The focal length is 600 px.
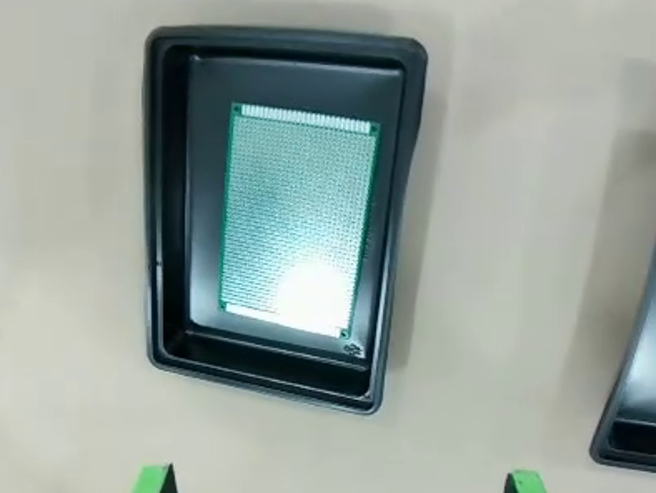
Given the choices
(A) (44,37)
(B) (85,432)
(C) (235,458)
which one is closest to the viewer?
(A) (44,37)

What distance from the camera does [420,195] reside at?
30.1 centimetres

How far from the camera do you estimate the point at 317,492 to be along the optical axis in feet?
1.197

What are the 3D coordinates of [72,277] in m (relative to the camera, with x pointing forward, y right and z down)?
(0.367, -0.168, 0.017)

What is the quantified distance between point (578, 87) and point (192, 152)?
205 millimetres

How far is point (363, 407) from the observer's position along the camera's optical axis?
309mm

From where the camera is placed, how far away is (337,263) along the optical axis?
321 millimetres

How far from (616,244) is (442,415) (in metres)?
0.138

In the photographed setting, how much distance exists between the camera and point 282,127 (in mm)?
308

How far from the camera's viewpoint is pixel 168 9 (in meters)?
0.306

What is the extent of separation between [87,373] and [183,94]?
0.206 m

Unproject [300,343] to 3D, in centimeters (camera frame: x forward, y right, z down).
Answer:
(33.9, -1.6, 5.6)

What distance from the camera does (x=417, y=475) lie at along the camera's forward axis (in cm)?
34.4

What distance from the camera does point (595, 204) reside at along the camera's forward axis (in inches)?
11.02

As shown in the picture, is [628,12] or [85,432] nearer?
[628,12]

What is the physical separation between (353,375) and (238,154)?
0.449 feet

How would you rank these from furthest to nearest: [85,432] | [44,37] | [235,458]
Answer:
[85,432] > [235,458] > [44,37]

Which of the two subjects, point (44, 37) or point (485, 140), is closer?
point (485, 140)

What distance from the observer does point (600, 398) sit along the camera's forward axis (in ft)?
0.998

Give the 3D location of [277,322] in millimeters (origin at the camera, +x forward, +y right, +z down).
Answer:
(339, -29, 43)

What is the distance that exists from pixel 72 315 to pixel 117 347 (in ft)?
0.129

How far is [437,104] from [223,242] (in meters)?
0.139

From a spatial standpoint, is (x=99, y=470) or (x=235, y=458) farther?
(x=99, y=470)
